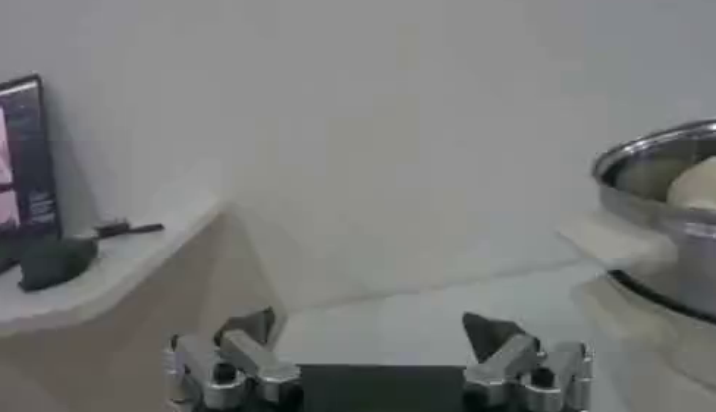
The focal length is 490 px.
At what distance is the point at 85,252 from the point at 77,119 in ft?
1.040

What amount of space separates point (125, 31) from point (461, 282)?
631mm

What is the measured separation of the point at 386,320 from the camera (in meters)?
0.696

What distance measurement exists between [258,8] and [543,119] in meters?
0.428

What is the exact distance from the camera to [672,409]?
0.366 meters

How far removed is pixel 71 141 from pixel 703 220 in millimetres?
823

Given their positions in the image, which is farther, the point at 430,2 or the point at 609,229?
the point at 430,2

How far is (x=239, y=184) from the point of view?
74.9 cm

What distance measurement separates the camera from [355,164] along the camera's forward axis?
721 mm

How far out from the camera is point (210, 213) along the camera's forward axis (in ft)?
2.260

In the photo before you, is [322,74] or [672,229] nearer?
[672,229]

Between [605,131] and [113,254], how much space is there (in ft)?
2.141

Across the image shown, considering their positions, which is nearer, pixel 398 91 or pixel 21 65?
pixel 398 91

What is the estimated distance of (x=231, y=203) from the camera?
2.490 feet

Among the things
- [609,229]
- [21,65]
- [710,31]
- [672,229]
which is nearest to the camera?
[672,229]

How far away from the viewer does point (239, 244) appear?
0.777m

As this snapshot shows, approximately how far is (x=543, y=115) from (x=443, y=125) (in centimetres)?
13.6

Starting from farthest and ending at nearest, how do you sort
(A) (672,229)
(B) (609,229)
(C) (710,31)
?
1. (C) (710,31)
2. (B) (609,229)
3. (A) (672,229)

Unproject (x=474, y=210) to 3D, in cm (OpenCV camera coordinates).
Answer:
(17.2, 0.6, 71.9)

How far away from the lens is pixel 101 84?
28.79 inches

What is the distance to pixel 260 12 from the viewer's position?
67.6 cm

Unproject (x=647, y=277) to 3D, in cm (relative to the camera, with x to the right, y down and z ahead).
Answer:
(20.2, 5.0, 34.1)

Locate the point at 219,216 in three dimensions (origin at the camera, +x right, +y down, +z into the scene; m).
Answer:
(-0.222, 0.016, 0.768)
